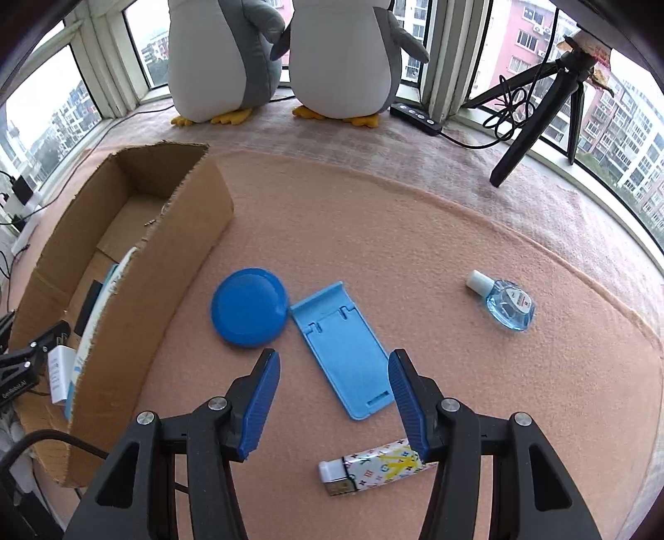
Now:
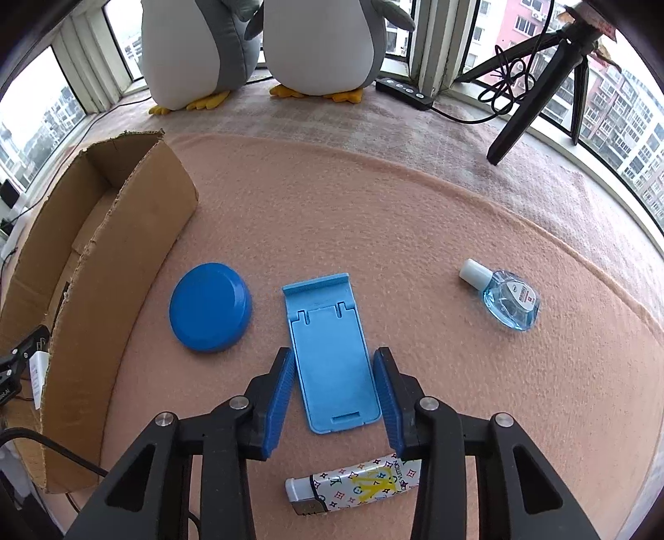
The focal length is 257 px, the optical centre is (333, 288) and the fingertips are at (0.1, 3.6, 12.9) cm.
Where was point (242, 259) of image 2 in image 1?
[279, 266]
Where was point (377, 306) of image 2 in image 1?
[398, 309]
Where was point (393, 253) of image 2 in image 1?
[410, 264]
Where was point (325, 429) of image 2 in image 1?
[364, 413]
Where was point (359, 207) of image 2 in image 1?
[381, 224]
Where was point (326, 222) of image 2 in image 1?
[353, 237]
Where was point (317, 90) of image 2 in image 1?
[338, 114]
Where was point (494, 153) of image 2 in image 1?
[497, 176]
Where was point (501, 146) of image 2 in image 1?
[503, 169]
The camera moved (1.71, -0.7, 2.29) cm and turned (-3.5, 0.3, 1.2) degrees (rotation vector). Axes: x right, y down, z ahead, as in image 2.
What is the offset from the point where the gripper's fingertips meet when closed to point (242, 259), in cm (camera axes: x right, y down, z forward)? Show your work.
Match in image 1: (279, 266)
Lens distortion: too large to triangulate
Depth ≈ 14.8 cm
Right of the camera ≈ -5.5 cm
Down from the camera ≈ -1.7 cm
Offset = (right, down, depth) - fingertips = (-5.5, -1.7, 14.8) - (0.1, 3.6, 12.9) = (-5.6, -5.3, 1.9) cm
Between the fingers? no
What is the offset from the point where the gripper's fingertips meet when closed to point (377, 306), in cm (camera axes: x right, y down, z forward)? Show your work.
Match in image 1: (398, 309)
Lens distortion: small
Without the rotation = (398, 309) rotated by (3.5, -0.3, -1.2) degrees = (397, 292)
Shift in x = 397 - 377 = 20 px
Pixels from centre = 397 - 333 = 64 px
Depth = (focal length × move right - pixels from centre × move ahead) / shift = (257 × 1.71 - 64 × 2.29) / 20 = (439.47 - 146.56) / 20 = 292.91 / 20 = 14.6 cm
Right of the camera = (x - centre x) × depth / focal length = (377 - 333) × 14.6 / 257 = 2.5 cm
Down from the camera = (y - centre y) × depth / focal length = (306 - 288) × 14.6 / 257 = 1.0 cm
Offset = (right, down, depth) - fingertips = (2.5, 1.0, 14.6) - (0.1, 3.6, 12.9) = (2.4, -2.6, 1.7) cm
Between the fingers? no
